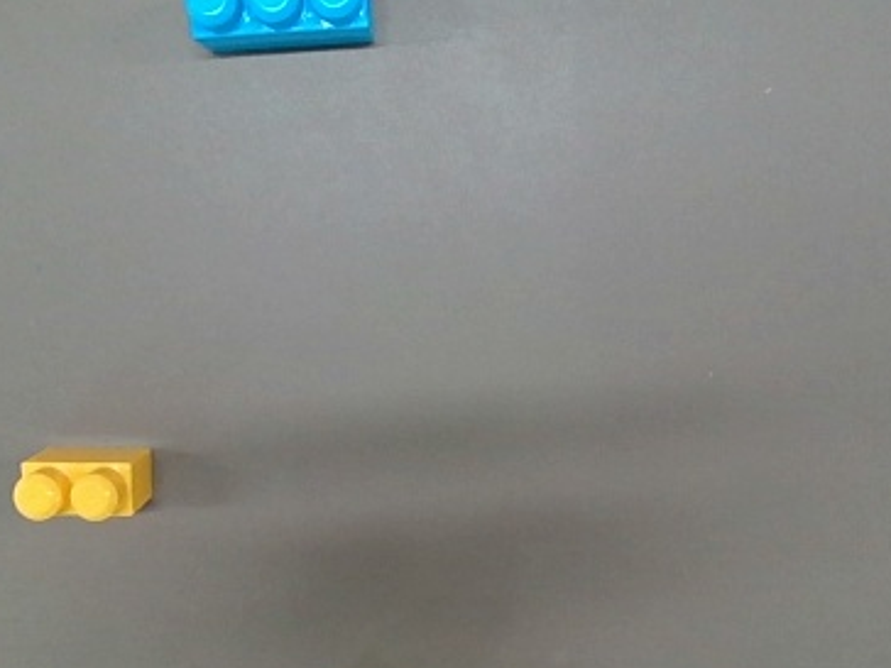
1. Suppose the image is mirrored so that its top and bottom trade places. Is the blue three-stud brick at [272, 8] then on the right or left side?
left
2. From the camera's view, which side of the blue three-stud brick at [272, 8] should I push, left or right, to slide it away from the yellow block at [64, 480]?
left
